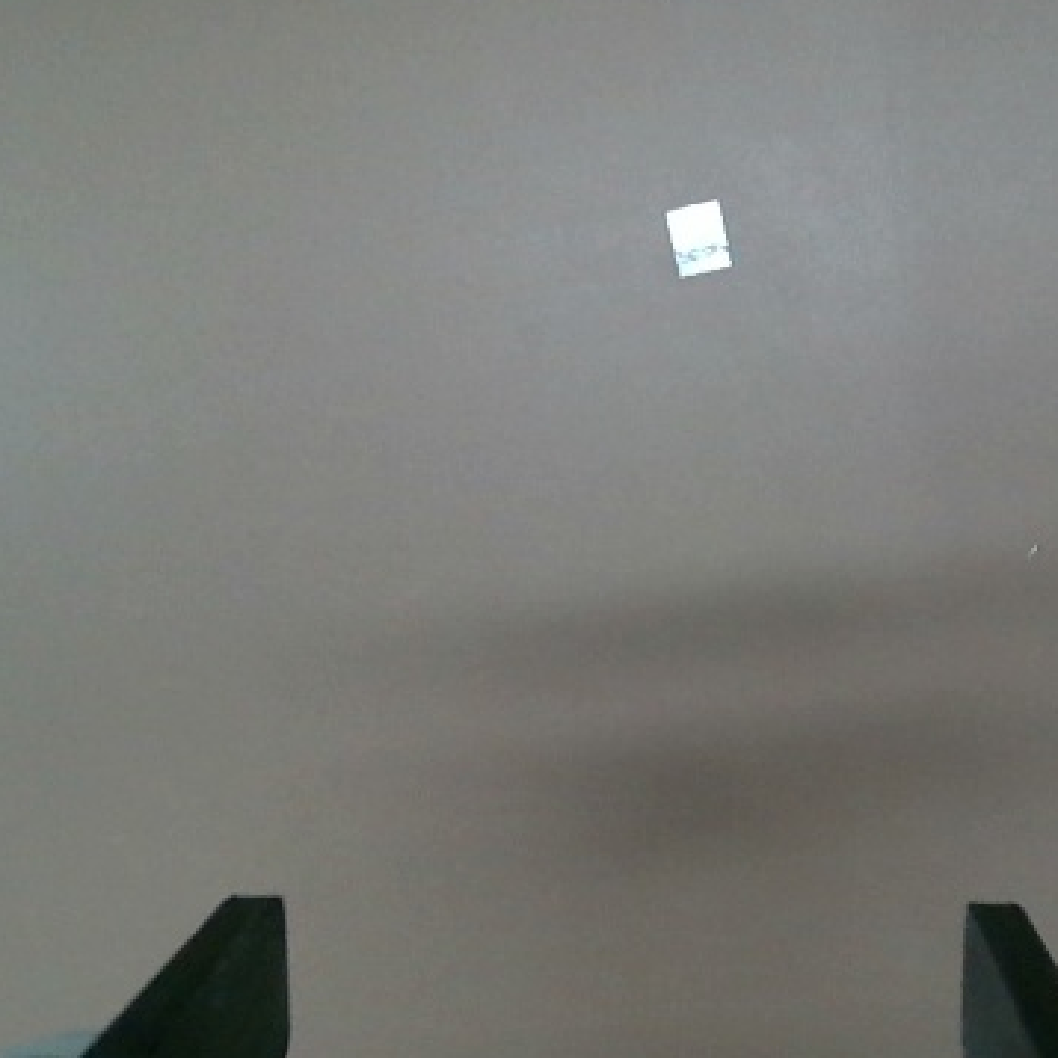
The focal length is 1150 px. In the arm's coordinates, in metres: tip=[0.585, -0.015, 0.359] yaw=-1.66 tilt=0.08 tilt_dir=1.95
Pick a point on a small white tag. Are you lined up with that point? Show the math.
Small white tag: at (697, 226)
Spot straight below the gripper: (738, 525)
Error right in the picture ≈ -0.016 m
Error up in the picture ≈ 0.135 m
Picture right, in the arm's axes = (cos(yaw), sin(yaw)) = (cos(-1.66), sin(-1.66)) = (-0.089, -0.996)
Picture up, in the arm's axes = (-sin(yaw), cos(yaw)) = (0.996, -0.089)
Move = error right · picture right + error up · picture up = -0.016 · (-0.089, -0.996) + 0.135 · (0.996, -0.089) = (0.136, 0.004) m
Goal = tip + move = (0.585, -0.015) + (0.136, 0.004) = (0.721, -0.011) m
Length of the move = √(0.136² + 0.004²) = 0.136 m
Lined up (within 0.02 m)? 0.136 ≥ 0.02, so no
